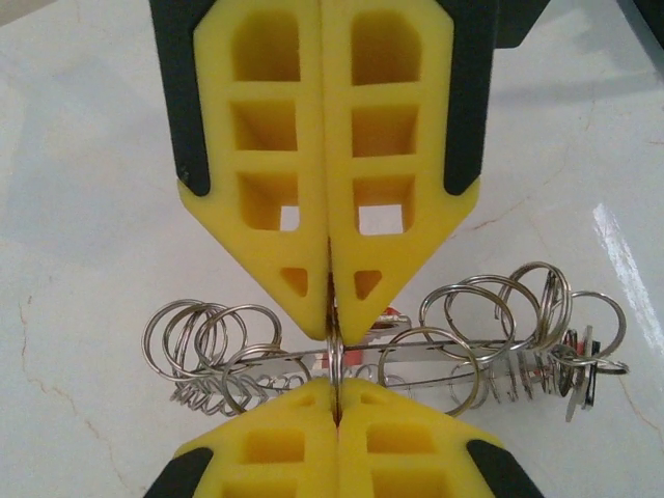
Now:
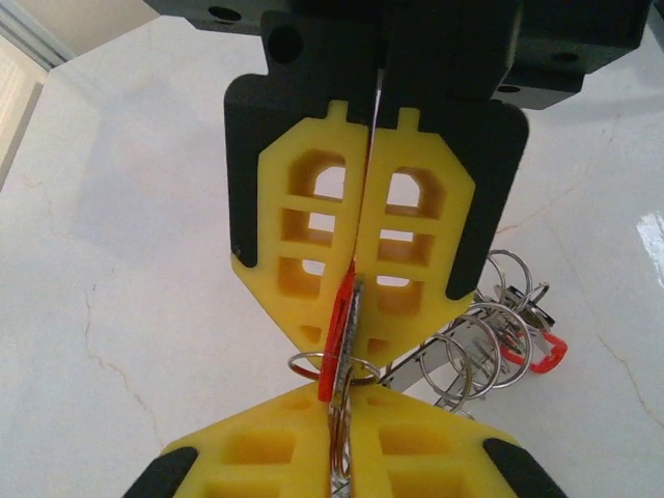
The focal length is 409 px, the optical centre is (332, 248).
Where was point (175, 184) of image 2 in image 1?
[119, 179]
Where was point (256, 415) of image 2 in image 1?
on the gripper
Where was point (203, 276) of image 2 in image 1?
[157, 284]
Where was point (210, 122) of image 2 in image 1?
[154, 109]
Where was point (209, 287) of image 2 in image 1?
[163, 296]
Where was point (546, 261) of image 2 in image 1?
[527, 259]
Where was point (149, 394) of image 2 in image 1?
[102, 420]
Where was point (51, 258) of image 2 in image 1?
out of view
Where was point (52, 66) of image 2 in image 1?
out of view
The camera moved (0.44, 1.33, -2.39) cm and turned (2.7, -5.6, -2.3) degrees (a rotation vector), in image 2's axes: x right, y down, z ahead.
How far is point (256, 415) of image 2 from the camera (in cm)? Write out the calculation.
In image 1: it moves with the camera, so can't triangulate
Depth ≈ 7.5 cm
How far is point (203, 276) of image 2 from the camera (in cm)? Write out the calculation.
In image 1: (157, 284)
Lens distortion: small
Corrected for the turn = (157, 284) rotated by (-2.7, 5.6, 2.3) degrees = (200, 296)
Parallax in y = 296 - 276 = 20 px
Pixels from centre = 296 - 248 = 48 px
Depth = (focal length · move down - pixels from centre · move ahead) / parallax = (409 · 1.33 - 48 · (-2.39)) / 20 = (543.97 - (-114.72)) / 20 = 658.69 / 20 = 32.9 cm
